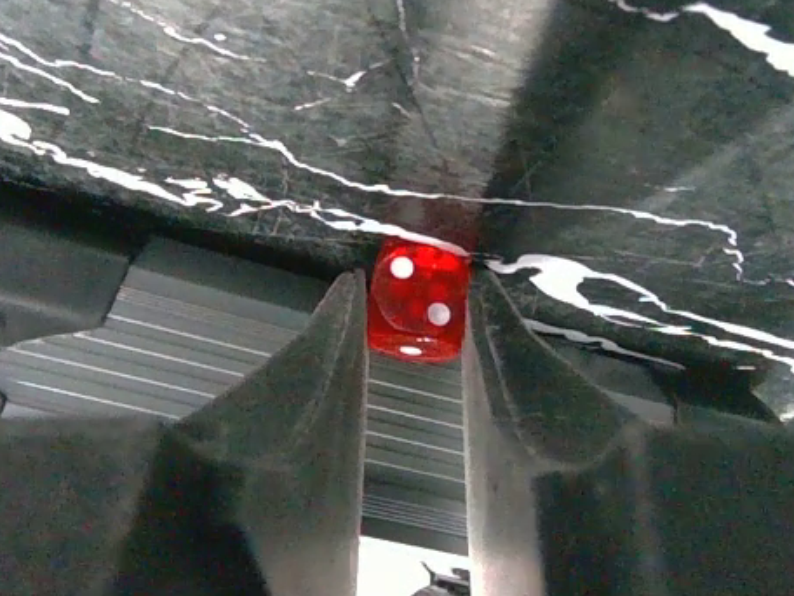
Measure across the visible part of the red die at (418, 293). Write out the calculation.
True size ≈ 2.1 cm
Endpoints: (410, 359), (424, 245)
Size in the image = √((424 − 410)² + (359 − 245)²) = 115 px
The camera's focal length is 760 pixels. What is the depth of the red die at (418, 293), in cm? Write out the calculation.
Distance = focal length × true size / size in the image = 760 × 2.1 / 115 = 13.9 cm
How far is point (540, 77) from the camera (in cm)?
8.5
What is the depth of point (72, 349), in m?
0.135
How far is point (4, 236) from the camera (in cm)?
13.8
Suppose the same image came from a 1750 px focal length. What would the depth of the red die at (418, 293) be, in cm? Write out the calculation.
Distance = focal length × true size / size in the image = 1750 × 2.1 / 115 = 32.0 cm
